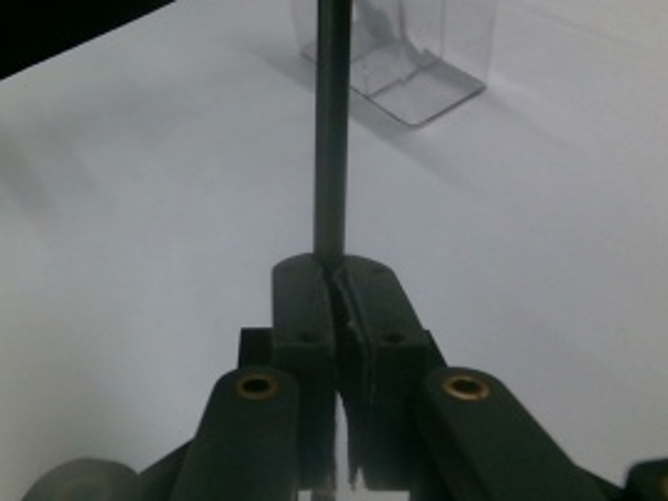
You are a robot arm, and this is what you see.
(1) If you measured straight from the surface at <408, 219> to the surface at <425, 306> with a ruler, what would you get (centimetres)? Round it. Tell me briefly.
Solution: Looks like 5cm.
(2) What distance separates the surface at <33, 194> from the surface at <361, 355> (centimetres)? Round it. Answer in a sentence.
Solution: They're about 32cm apart.
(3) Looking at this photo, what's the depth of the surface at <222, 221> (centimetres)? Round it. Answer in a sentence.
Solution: The camera is 29cm from the surface at <222, 221>.
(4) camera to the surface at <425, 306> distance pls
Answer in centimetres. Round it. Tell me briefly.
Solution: Around 24cm.
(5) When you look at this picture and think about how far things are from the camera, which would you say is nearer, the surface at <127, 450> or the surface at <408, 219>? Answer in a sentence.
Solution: The surface at <127, 450> is closer.
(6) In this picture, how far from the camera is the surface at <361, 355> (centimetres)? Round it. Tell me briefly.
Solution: About 8cm.
